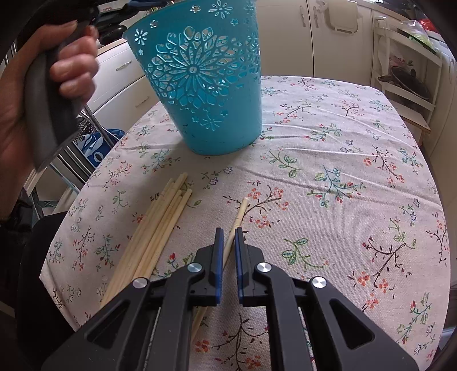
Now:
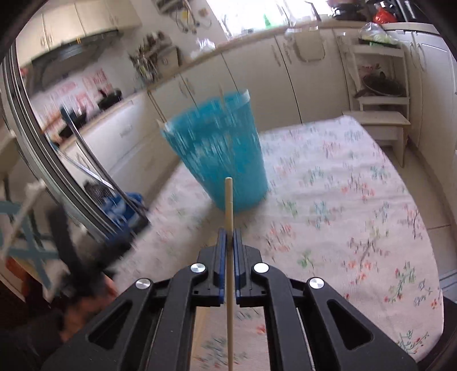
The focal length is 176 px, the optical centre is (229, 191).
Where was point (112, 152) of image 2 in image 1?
[105, 87]
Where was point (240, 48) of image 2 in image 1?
out of view
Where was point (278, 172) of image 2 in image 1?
[278, 117]
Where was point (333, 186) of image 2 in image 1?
[352, 152]
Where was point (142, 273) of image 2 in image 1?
[85, 221]
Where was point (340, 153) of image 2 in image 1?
[363, 118]
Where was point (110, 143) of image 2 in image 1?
[103, 78]
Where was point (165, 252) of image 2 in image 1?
[113, 197]
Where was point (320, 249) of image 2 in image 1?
[322, 241]
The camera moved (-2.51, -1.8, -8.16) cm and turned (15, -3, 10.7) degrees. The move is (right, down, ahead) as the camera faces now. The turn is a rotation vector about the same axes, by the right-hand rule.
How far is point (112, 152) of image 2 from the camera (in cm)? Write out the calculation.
Same point in image 1: (105, 87)
Lens distortion: too large to triangulate
Estimated depth: about 101.2 cm
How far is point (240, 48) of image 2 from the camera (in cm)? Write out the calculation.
Same point in image 1: out of view, so can't triangulate
Estimated depth: about 83.5 cm
